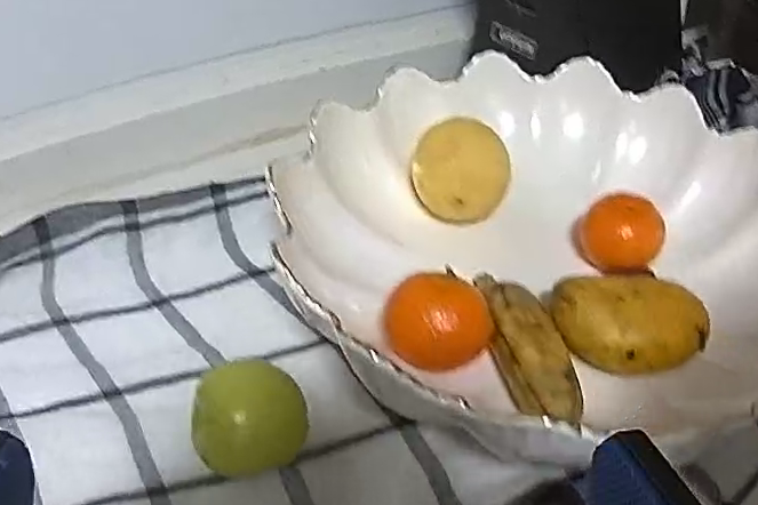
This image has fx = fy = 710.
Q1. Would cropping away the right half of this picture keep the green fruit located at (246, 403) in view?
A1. yes

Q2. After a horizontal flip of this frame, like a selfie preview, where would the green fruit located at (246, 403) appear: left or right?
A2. right

